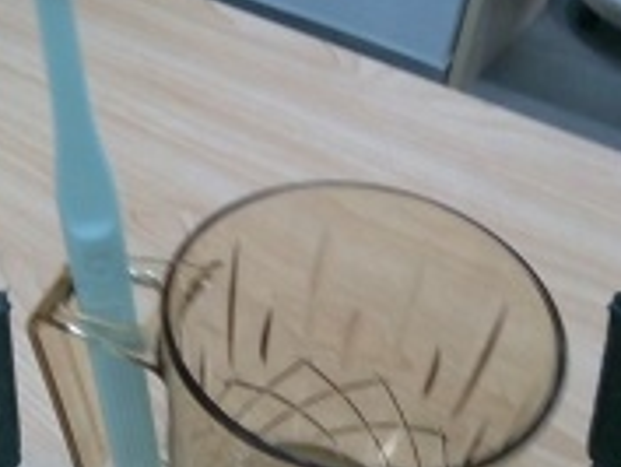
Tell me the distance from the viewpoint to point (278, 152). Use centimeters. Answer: Estimated at 36.3 centimetres.
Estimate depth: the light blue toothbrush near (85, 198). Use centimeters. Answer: It's roughly 14.7 centimetres from the lens.
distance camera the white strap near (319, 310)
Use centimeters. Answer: I can't tell, because I don't see any white strap.
